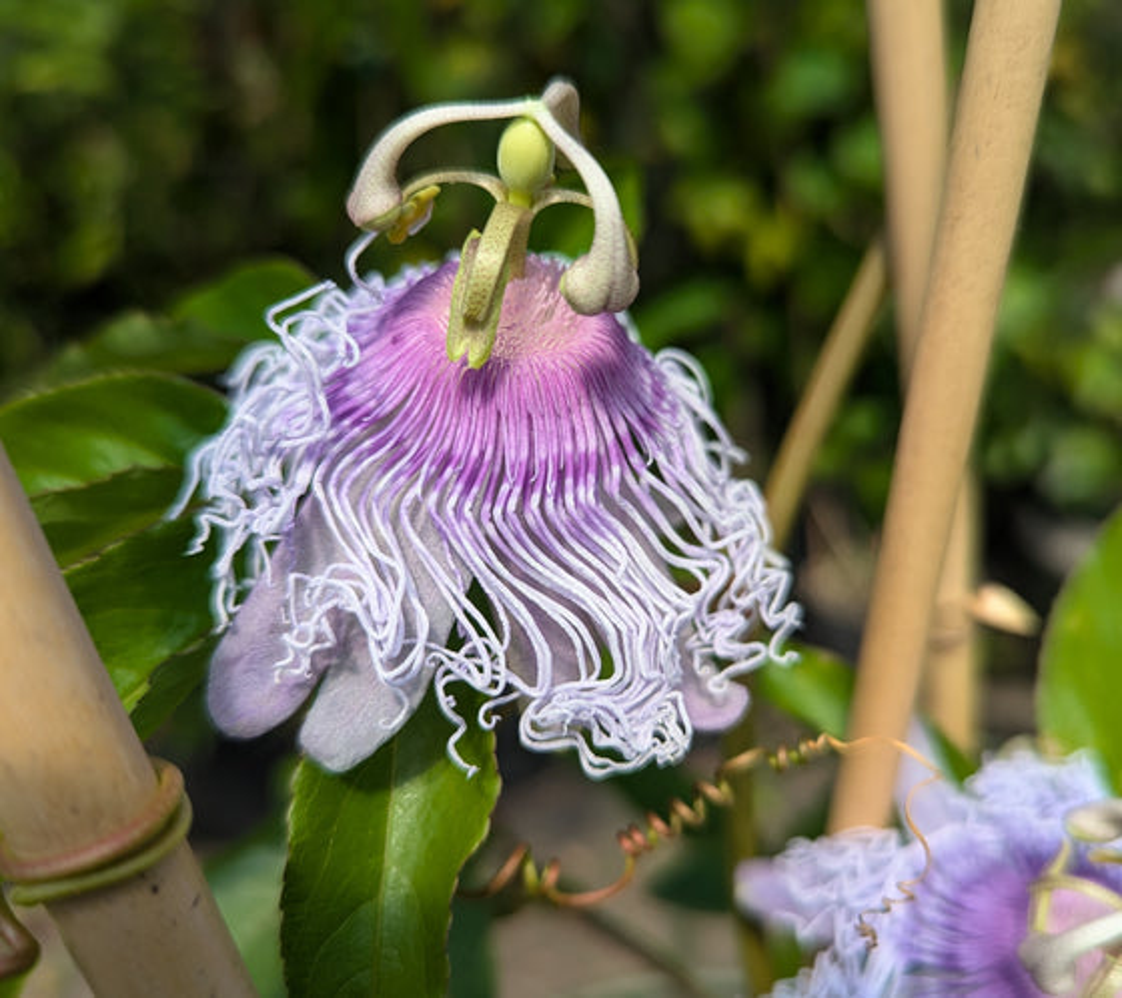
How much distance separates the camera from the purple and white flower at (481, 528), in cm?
Depth: 22.7 cm.
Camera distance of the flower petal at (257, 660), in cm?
Somewhere near 22.2 cm.
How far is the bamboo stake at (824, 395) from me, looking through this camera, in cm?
Depth: 26.3 cm.
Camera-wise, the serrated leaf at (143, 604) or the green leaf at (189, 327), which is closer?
I'd say the serrated leaf.
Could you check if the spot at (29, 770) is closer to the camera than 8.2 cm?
No.
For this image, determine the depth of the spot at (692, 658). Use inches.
It's roughly 9.1 in from the lens.
